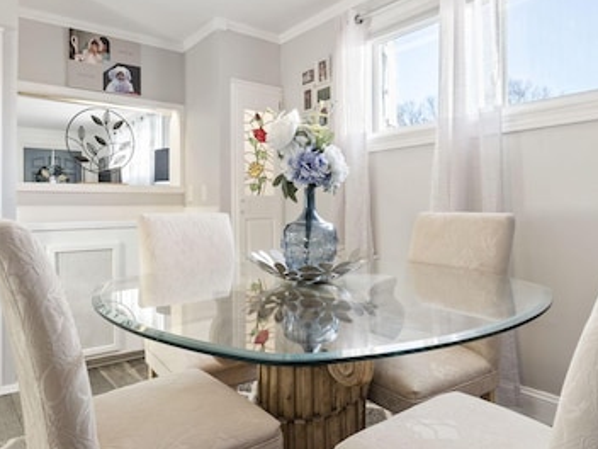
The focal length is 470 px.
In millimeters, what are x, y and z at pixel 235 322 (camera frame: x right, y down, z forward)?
(-167, 255, 1218)

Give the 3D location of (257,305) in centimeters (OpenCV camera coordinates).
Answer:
(-13, 24, 141)

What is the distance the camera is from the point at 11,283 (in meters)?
0.84

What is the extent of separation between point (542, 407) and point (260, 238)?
2.19m

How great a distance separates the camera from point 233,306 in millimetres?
1404

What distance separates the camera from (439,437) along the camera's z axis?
1014 mm

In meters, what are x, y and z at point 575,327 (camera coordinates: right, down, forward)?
(1.27, 0.48, 2.18)

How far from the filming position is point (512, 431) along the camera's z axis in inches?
41.5

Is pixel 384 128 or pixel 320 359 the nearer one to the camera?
pixel 320 359

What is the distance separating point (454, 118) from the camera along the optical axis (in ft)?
8.19

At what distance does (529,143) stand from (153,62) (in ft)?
9.56

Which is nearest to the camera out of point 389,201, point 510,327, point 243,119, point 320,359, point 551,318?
point 320,359

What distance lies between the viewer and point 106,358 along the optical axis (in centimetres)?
315

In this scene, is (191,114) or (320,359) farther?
(191,114)

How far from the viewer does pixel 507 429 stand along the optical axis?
1.06m

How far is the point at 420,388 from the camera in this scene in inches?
57.9

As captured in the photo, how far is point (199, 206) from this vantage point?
3.79m

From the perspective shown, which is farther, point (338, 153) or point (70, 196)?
point (70, 196)

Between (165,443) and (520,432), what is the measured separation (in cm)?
79

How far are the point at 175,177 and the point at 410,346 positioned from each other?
3.30m

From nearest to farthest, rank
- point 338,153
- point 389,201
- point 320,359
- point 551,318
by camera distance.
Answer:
point 320,359 → point 338,153 → point 551,318 → point 389,201

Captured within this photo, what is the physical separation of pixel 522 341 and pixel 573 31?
4.97ft

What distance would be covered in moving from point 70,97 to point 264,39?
1.54 metres
